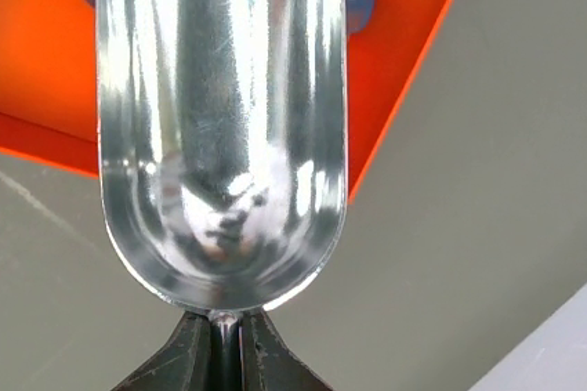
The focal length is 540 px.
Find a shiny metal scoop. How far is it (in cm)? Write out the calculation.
Position in the image: (221, 13)
Opposite edges: (99, 110), (344, 107)
Apparent size = √((344 - 99)² + (110 - 107)²) = 245 px
Real size ≈ 5.9 cm
Distance from the camera = focal length · real size / apparent size = 540 · 5.9 / 245 = 13.0 cm
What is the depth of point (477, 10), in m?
0.273
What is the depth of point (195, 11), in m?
0.124
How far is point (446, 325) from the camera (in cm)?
37.2
